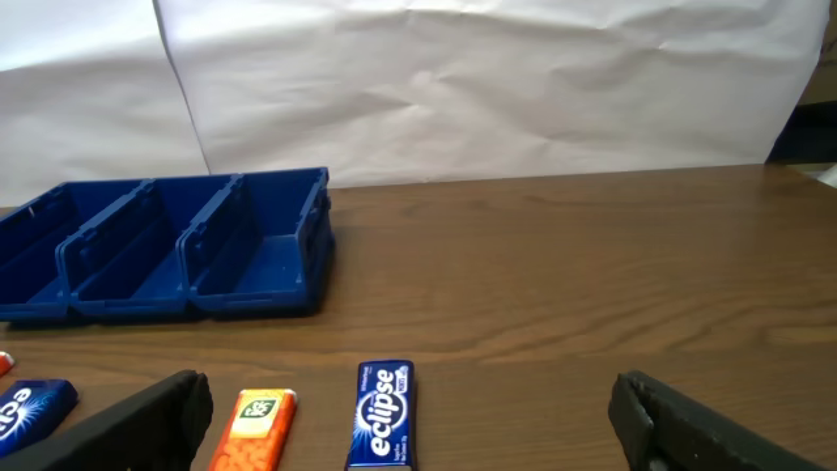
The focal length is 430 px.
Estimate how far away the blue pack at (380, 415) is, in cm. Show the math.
Actual span ≈ 3.5 cm
Opposite edges: (356, 415), (413, 415)
Span in the image = 413 − 356 = 57 px
Depth = focal length × actual span / span in the image = 430 × 3.5 / 57 = 26.4 cm
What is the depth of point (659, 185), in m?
0.59
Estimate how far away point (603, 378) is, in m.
0.31
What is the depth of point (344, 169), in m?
0.61
